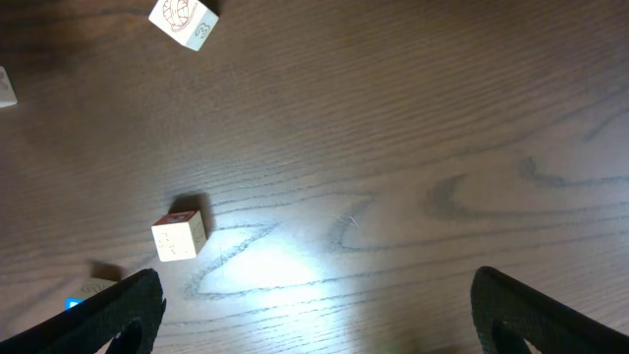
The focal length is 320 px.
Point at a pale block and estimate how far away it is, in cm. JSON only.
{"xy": [178, 229], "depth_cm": 24.4}
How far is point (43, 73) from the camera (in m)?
0.25
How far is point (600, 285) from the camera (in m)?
0.29
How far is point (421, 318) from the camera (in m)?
0.29
